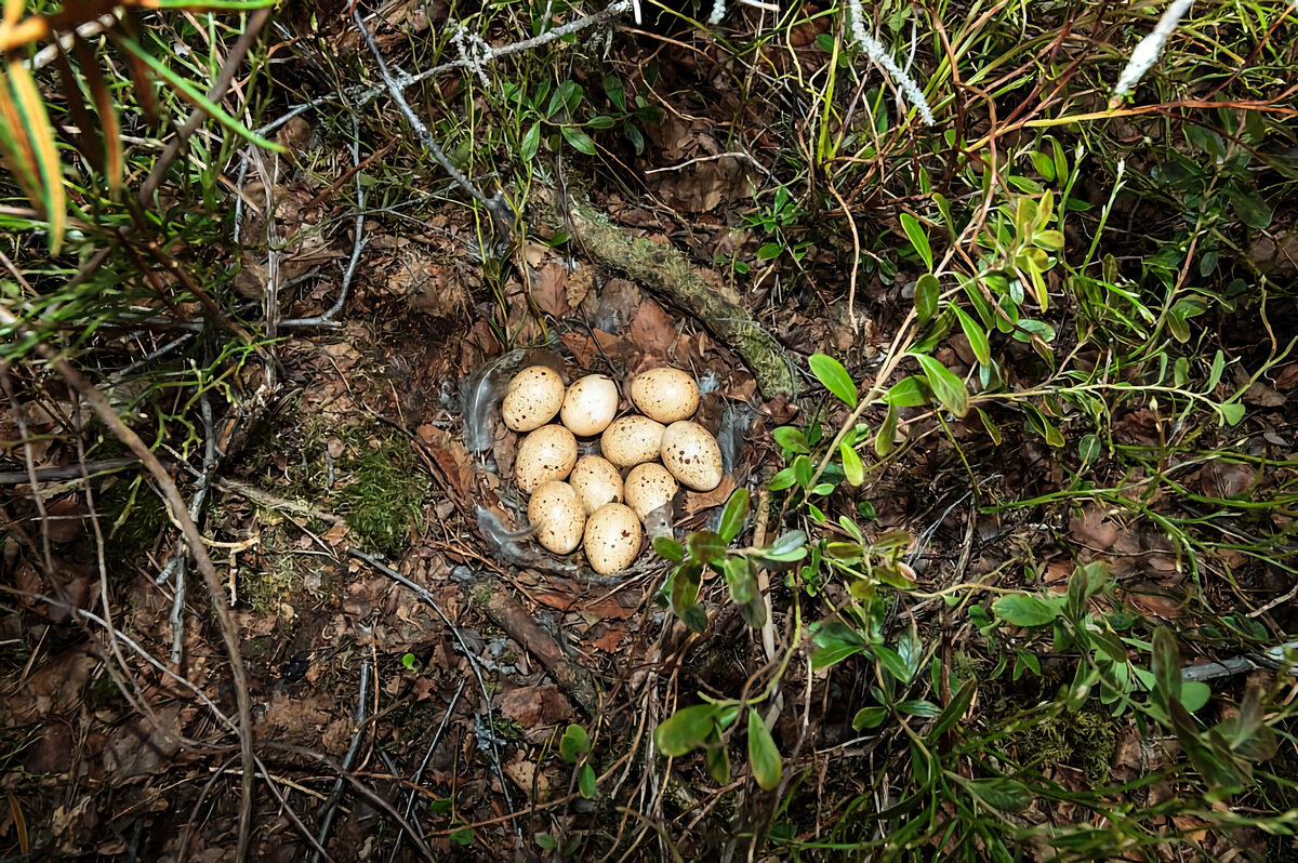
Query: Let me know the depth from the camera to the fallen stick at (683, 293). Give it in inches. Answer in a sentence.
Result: Along the camera's viewing axis, the fallen stick at (683, 293) is 22.1 inches out.
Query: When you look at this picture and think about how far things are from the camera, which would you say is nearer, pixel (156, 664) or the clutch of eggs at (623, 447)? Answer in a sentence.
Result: Of pixel (156, 664) and the clutch of eggs at (623, 447), nearest the camera position is pixel (156, 664).
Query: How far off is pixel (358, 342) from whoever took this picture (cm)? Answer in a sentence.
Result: The depth of pixel (358, 342) is 49.9 centimetres.
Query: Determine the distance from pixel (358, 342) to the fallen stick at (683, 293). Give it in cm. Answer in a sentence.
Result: The Euclidean distance from pixel (358, 342) to the fallen stick at (683, 293) measures 21.6 centimetres.
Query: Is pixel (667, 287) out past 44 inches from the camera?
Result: no
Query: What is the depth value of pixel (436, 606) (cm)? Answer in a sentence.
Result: The camera is separated from pixel (436, 606) by 47.0 centimetres.
